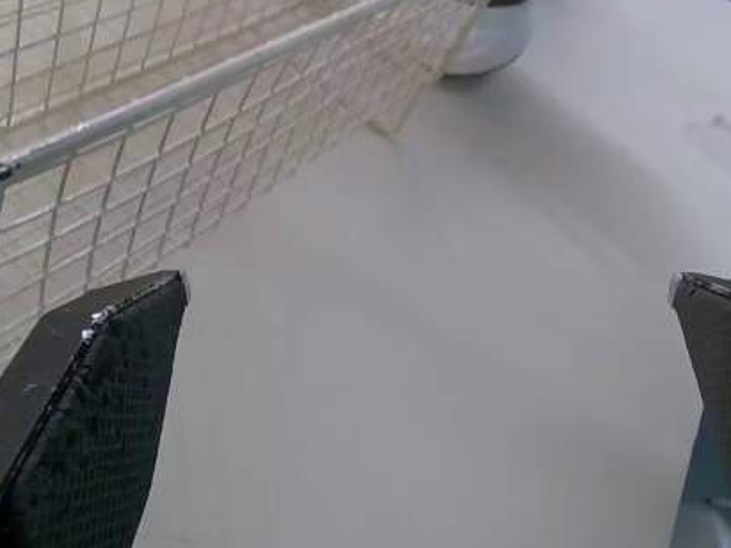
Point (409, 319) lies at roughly 27.2 cm from the camera.
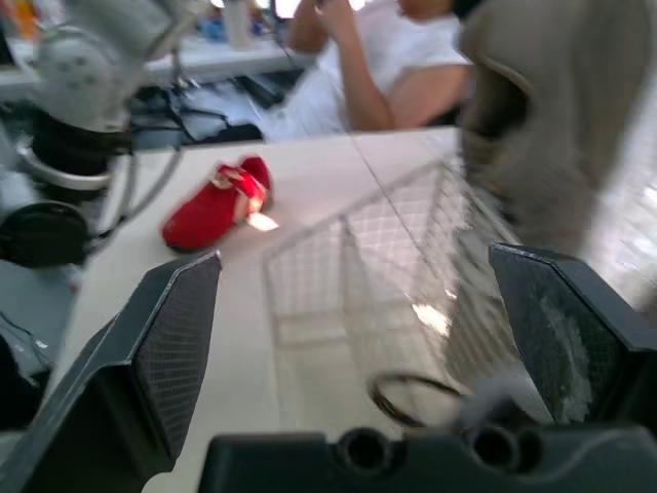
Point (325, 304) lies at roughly 41.6 cm from the camera.
